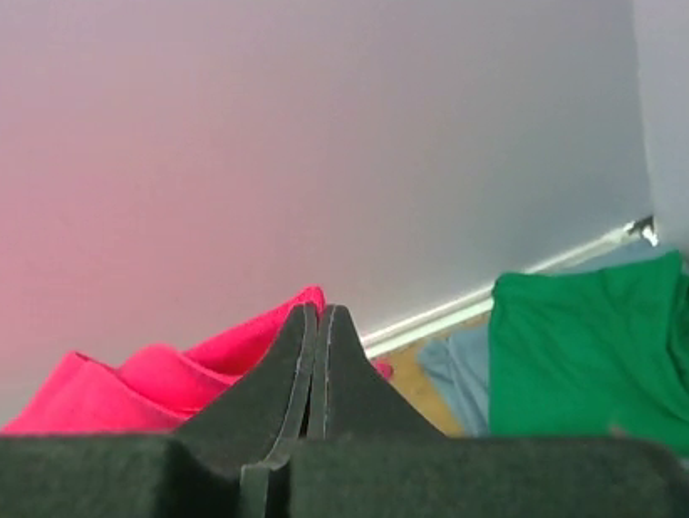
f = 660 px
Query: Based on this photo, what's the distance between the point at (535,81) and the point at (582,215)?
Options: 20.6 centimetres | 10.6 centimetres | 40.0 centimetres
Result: 20.6 centimetres
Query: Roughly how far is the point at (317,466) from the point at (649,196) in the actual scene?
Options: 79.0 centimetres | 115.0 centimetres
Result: 79.0 centimetres
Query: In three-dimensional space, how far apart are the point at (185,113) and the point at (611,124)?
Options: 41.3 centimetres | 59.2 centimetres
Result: 41.3 centimetres
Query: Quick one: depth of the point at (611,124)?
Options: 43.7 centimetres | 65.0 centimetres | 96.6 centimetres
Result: 65.0 centimetres
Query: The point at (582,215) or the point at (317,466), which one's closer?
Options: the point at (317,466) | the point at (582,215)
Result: the point at (317,466)
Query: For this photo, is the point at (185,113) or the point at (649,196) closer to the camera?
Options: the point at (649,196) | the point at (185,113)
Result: the point at (185,113)
